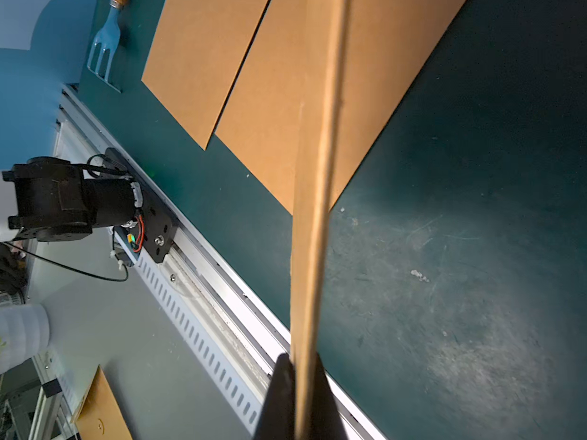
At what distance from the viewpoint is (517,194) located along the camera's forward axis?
214mm

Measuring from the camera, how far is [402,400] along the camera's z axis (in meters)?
0.273

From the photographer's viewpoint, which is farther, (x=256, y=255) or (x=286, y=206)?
(x=256, y=255)

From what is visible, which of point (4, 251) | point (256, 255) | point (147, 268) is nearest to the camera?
point (256, 255)

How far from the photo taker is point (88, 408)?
0.602 meters

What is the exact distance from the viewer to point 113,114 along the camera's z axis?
504 millimetres

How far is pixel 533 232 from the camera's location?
211mm

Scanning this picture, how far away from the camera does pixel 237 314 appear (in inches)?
14.78

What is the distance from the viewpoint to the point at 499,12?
208 mm

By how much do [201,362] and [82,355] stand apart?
35.0cm

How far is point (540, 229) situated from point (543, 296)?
41 mm

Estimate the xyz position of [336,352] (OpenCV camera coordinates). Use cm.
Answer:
(3.9, 11.3, 30.5)

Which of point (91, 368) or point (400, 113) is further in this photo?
point (91, 368)

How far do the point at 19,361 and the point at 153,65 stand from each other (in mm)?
640

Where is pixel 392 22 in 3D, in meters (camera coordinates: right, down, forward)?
(0.080, -0.149, 0.247)

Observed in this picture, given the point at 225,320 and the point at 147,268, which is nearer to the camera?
the point at 225,320

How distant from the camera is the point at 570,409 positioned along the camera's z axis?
21.1 cm

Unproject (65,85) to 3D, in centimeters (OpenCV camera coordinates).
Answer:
(-44.2, -24.4, 59.6)

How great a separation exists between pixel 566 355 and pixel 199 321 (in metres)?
0.357

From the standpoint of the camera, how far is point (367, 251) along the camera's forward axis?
0.912 feet

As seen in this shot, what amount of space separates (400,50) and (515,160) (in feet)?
0.377

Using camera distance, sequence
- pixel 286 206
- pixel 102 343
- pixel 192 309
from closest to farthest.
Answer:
pixel 286 206
pixel 192 309
pixel 102 343

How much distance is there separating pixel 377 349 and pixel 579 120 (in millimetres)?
210
